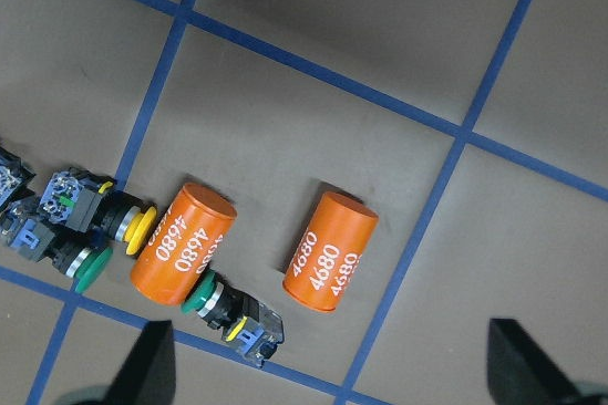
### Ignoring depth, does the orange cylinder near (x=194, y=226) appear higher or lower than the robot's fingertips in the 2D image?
Higher.

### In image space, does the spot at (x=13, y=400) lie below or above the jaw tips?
Below.

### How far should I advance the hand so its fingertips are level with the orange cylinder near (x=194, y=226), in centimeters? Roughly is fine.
Around 20 cm.

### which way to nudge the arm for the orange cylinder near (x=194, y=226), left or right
Left.

